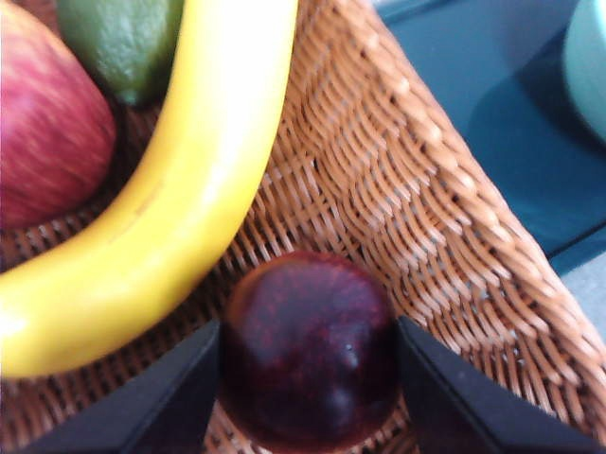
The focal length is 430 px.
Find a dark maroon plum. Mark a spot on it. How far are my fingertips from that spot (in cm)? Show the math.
Where the fingertips would meet: pixel (313, 330), depth: about 12.3 cm
Dark maroon plum: pixel (308, 351), depth: about 10.8 cm
Forward = object depth - fingertip depth = 10.8 - 12.3 = -1.5 cm
Right of the fingertips: about -0.1 cm
Down from the fingertips: about 0.1 cm
Distance = sqrt(forward^2 + right^2 + down^2) = sqrt((-1.5)^2 + (-0.1)^2 + 0.1^2) = 1.5 cm
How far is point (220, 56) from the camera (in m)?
0.14
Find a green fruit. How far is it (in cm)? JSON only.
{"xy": [118, 39], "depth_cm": 15.6}
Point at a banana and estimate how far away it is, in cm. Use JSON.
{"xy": [181, 181], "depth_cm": 14.6}
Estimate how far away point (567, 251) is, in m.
0.20
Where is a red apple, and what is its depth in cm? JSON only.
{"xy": [47, 142], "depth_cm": 13.1}
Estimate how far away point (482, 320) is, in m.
0.15
